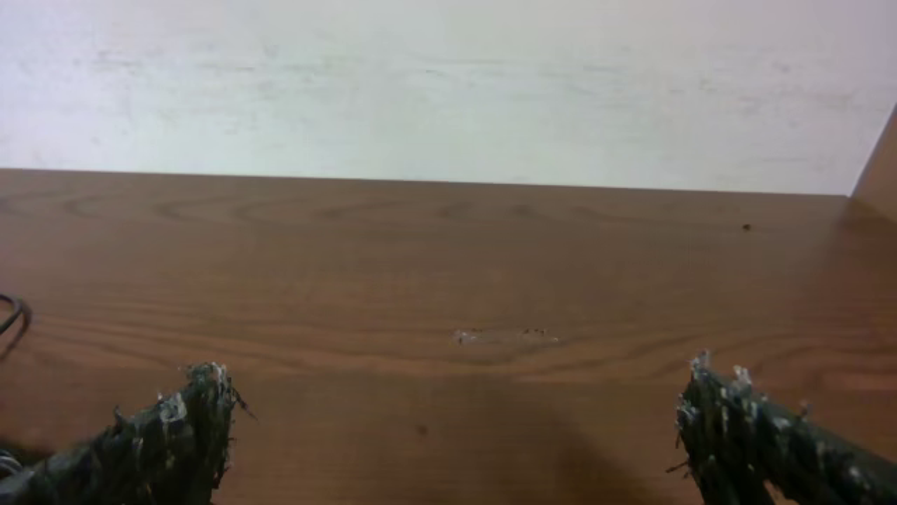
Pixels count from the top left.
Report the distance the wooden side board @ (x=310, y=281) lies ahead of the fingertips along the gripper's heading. Roughly 0.291 m ahead of the tips.
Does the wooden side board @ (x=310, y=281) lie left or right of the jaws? Left!
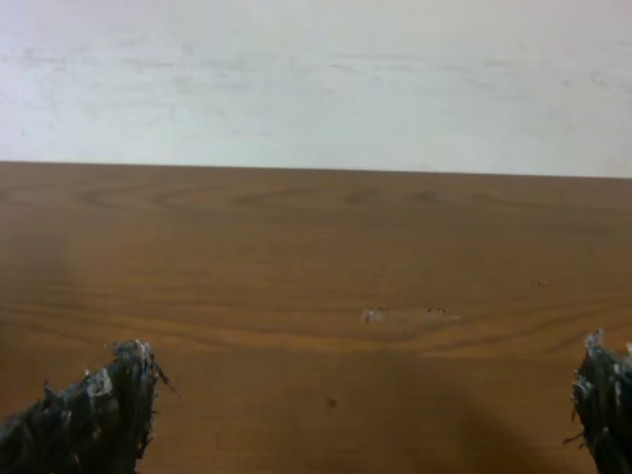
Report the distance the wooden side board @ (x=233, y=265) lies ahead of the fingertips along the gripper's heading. Roughly 0.289 m ahead of the tips.
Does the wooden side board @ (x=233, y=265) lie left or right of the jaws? Left!
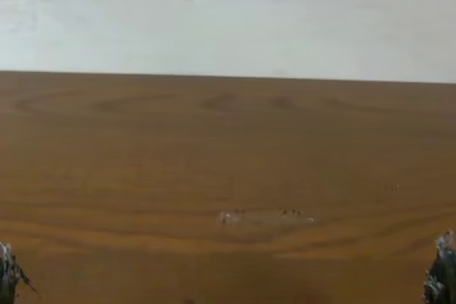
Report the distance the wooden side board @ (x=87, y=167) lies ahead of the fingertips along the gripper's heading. Roughly 0.291 m ahead of the tips.
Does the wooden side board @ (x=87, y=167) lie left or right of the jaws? Left!
